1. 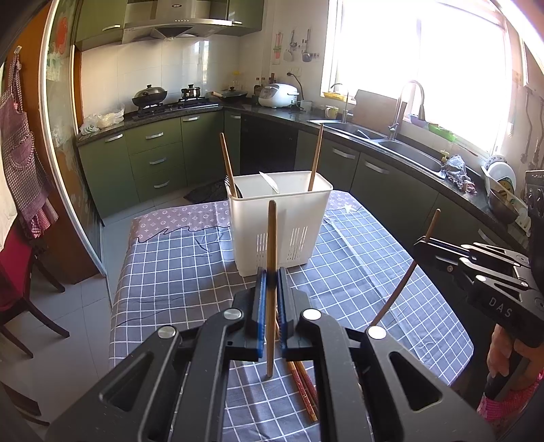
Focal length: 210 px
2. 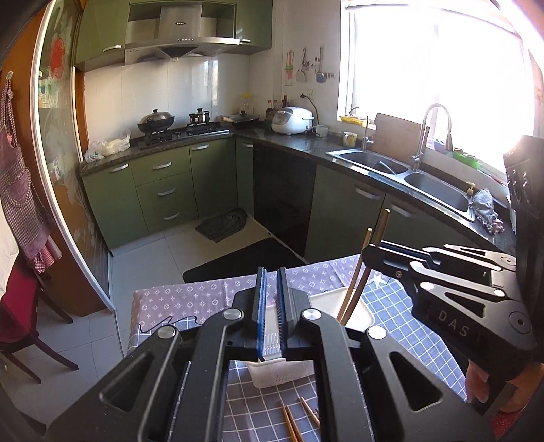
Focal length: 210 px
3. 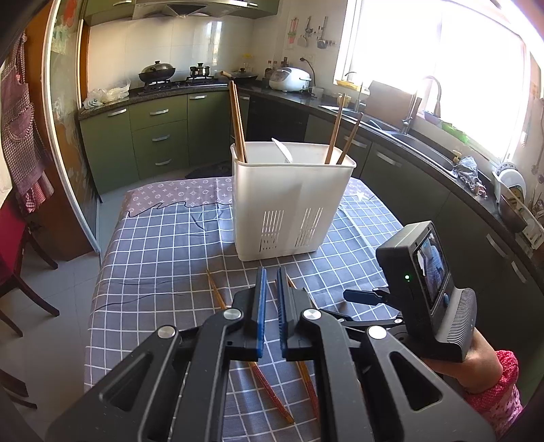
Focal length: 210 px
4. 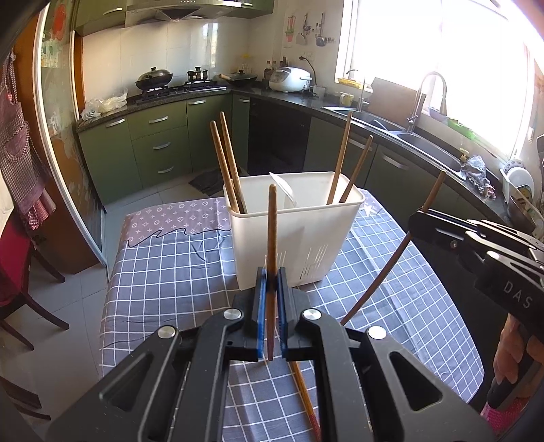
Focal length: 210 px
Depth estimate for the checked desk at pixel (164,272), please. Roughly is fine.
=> 0.30 m
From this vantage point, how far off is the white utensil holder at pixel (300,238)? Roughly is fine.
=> 0.22 m
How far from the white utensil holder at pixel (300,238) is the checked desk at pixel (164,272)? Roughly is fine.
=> 0.23 m
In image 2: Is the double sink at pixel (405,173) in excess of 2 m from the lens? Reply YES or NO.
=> NO
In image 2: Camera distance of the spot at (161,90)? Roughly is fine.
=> 1.46 m
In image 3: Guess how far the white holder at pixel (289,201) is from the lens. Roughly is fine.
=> 0.24 m
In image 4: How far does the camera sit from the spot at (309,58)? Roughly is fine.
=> 1.35 m
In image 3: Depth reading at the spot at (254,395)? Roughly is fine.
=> 0.17 m
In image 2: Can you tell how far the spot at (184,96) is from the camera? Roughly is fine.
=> 1.63 m
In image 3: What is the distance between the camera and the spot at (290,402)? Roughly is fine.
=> 0.16 m
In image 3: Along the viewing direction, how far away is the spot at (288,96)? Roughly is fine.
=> 1.21 m
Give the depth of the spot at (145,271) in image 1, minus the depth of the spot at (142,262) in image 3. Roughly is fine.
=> 0.06 m
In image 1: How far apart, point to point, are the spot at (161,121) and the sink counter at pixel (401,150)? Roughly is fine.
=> 1.69 m
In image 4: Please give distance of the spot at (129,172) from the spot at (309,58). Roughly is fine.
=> 1.76 m
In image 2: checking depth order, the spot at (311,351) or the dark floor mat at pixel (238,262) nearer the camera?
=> The spot at (311,351)
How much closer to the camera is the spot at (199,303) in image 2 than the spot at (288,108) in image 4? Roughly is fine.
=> 0.71 m
